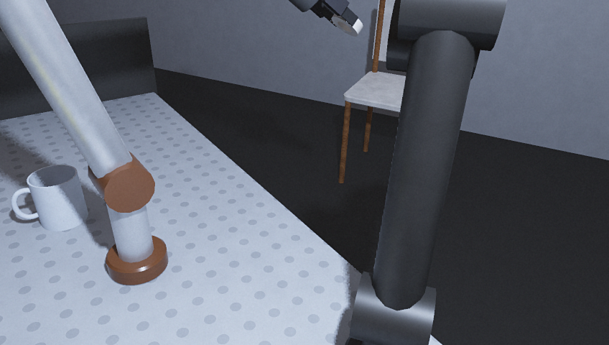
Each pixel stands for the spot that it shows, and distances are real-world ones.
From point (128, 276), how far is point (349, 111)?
1441 millimetres

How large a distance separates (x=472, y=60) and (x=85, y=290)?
68.9cm

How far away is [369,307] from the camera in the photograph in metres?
0.539

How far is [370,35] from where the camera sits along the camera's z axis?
278.1 cm

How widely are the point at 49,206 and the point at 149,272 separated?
0.261m

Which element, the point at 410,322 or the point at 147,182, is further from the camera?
the point at 147,182

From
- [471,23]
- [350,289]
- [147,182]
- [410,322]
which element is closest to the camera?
[471,23]

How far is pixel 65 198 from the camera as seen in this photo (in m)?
0.853

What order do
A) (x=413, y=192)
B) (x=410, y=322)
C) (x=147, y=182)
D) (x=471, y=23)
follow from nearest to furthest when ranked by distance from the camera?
(x=471, y=23), (x=413, y=192), (x=410, y=322), (x=147, y=182)

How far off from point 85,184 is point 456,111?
875 millimetres

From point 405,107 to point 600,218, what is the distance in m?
2.004

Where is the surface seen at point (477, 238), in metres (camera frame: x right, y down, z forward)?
(0.729, 0.277, 1.873)

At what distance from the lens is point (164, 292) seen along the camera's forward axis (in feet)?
2.451

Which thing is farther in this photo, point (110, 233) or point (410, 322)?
point (110, 233)

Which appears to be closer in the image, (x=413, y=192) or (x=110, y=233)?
(x=413, y=192)

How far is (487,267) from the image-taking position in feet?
5.638

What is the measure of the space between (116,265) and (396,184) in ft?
1.676

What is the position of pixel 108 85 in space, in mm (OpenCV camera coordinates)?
(-636, -283, 1437)

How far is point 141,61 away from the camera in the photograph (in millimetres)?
1468

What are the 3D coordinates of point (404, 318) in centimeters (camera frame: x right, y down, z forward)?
(11.9, 17.4, 52.8)

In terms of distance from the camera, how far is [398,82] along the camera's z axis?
215.9 centimetres

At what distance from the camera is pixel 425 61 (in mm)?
445

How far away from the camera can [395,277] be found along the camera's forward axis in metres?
0.521
